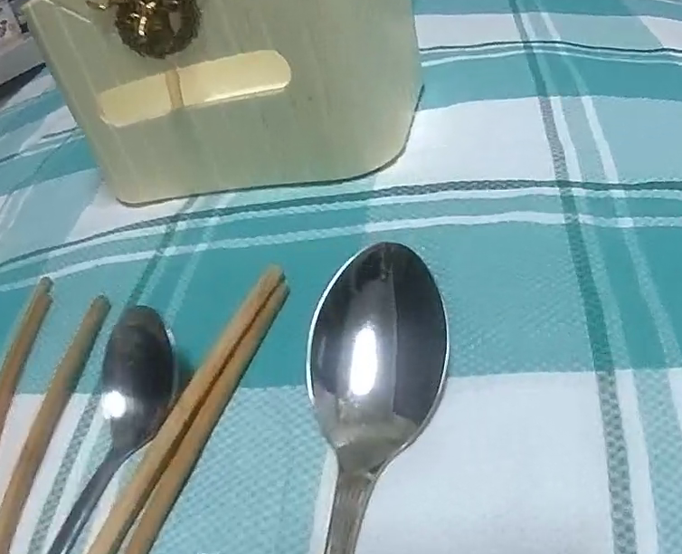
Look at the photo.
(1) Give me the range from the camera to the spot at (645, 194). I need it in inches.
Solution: The camera is separated from the spot at (645, 194) by 7.8 in.
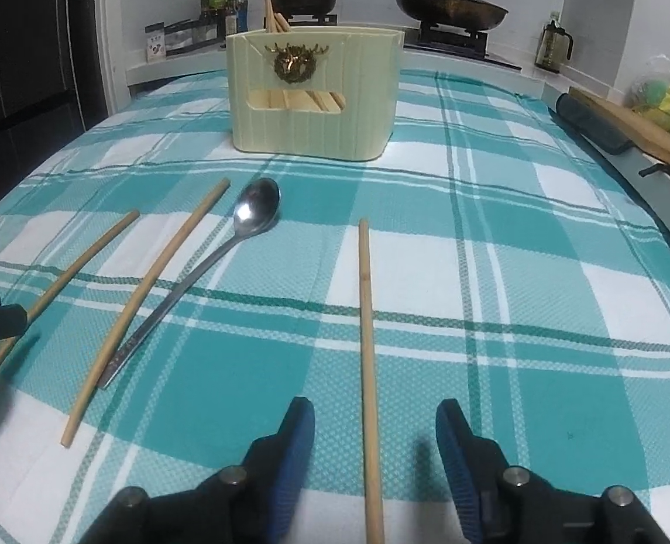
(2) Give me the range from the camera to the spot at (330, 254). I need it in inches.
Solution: The camera is separated from the spot at (330, 254) by 8.9 in.
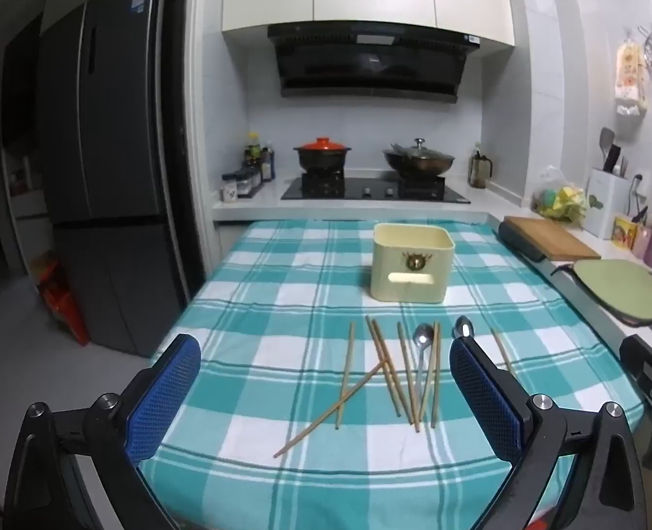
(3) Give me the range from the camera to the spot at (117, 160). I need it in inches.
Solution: The camera is separated from the spot at (117, 160) by 35.2 in.
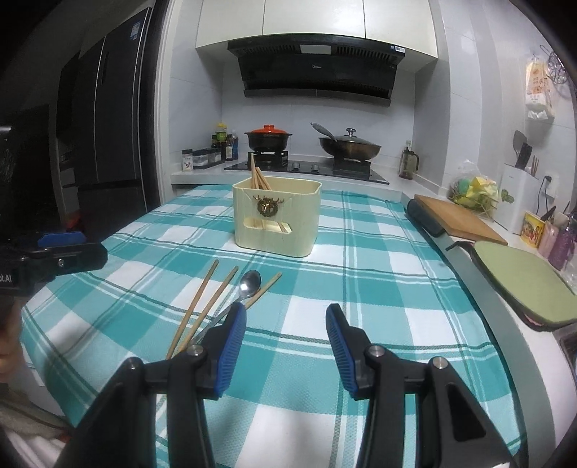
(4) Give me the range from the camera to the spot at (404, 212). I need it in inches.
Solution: The camera is separated from the spot at (404, 212) by 28.0 in.
